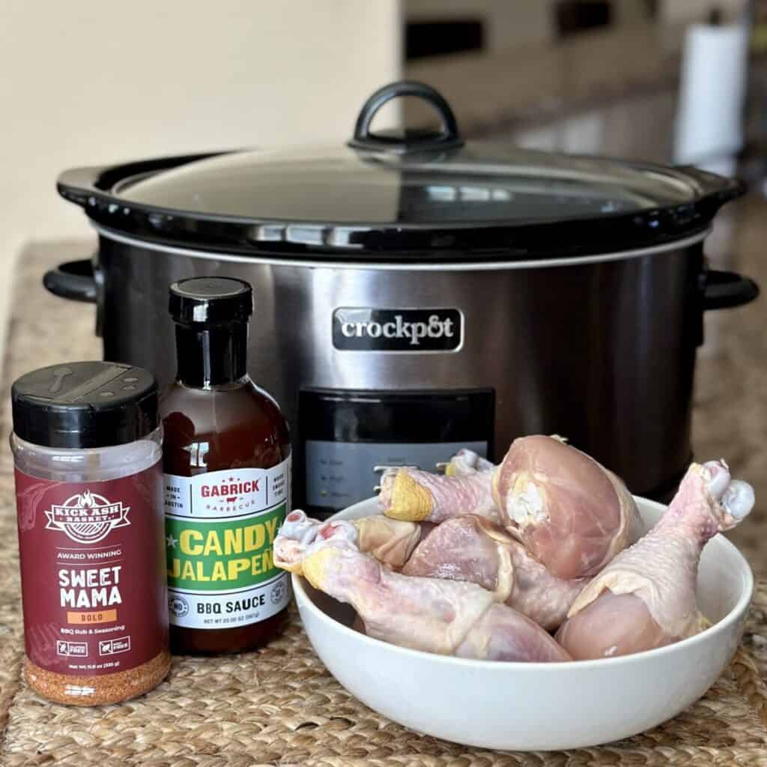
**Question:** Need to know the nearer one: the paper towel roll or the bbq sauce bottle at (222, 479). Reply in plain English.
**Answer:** The bbq sauce bottle, it seems.

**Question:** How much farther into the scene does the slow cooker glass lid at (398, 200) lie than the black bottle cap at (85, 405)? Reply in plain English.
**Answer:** Roughly 0.222 m farther from the camera.

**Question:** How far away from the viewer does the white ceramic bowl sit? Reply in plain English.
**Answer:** Its depth is about 0.863 m.

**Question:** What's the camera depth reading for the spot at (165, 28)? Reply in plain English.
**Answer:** Close to 1.921 m.

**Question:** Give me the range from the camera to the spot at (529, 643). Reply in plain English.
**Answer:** Estimated at 0.888 m.

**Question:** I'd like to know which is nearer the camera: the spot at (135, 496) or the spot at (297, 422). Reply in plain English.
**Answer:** The spot at (135, 496) is closer to the camera.

